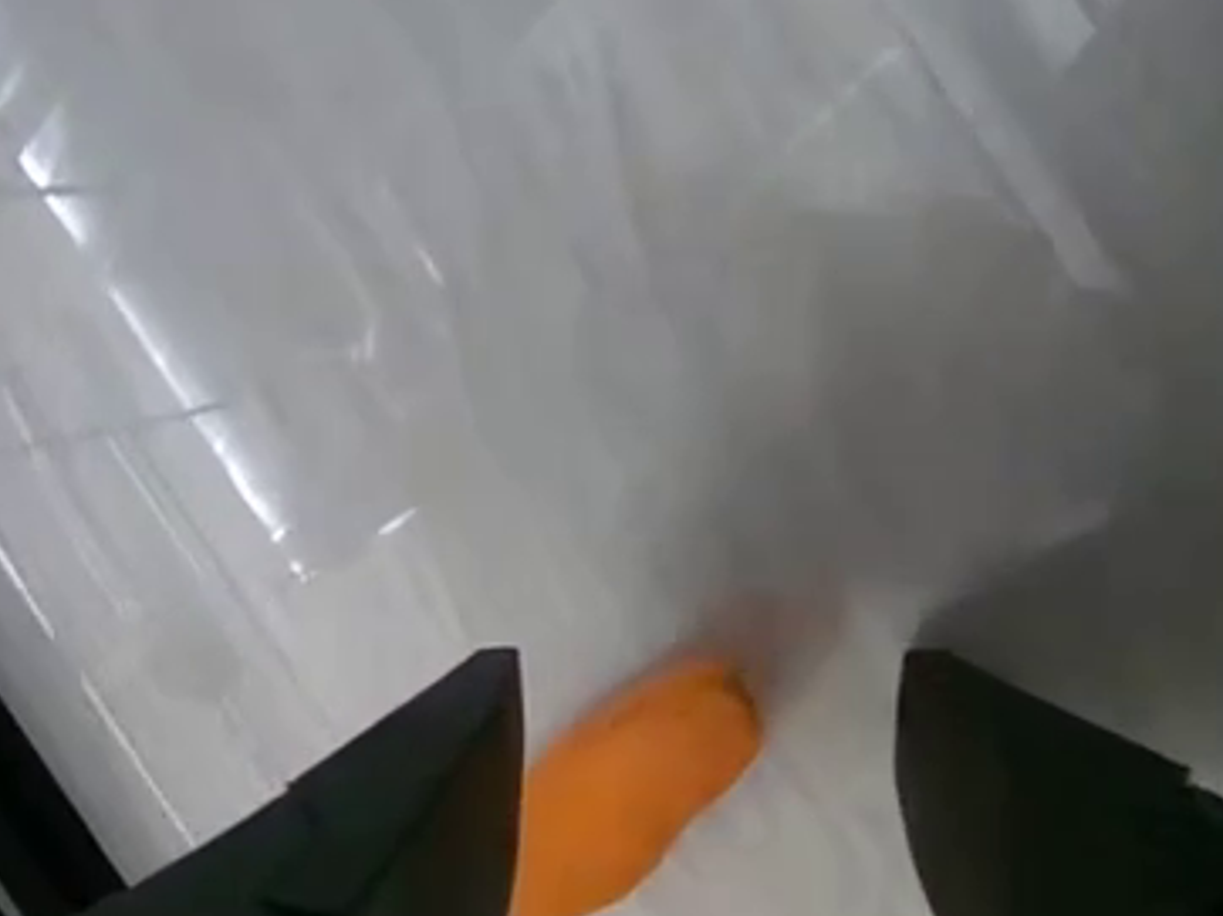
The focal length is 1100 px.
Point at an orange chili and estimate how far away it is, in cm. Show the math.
Position in the image: (623, 796)
Opposite edges: (562, 731), (674, 844)
Size in pixels = sqrt((674 - 562)^2 + (844 - 731)^2) = 159 px
Real size: about 1.7 cm
Distance = focal length * real size / size in pixels = 1100 * 1.7 / 159 = 11.8 cm
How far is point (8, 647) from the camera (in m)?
0.198
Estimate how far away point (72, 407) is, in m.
0.160
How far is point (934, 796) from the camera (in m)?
0.101
